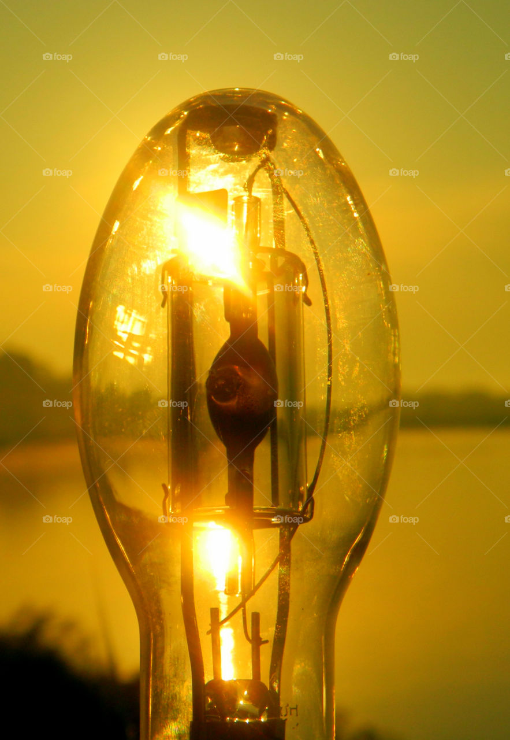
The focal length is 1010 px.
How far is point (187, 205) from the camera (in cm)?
18.2
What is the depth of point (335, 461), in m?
0.185
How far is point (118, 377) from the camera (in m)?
0.182
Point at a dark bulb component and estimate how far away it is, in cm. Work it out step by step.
Pixel: (241, 392)
Opposite edges: (239, 450), (245, 335)
Apparent span = sqrt((245 - 239)^2 + (450 - 335)^2) = 115 px
Actual span: about 2.0 cm
Depth = focal length * actual span / apparent span = 1010 * 2.0 / 115 = 17.6 cm
